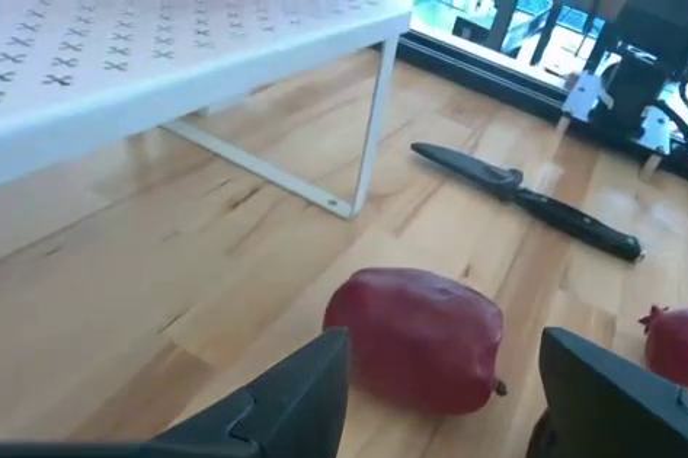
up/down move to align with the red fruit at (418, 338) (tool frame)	4cm down.
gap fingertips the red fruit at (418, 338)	9cm.
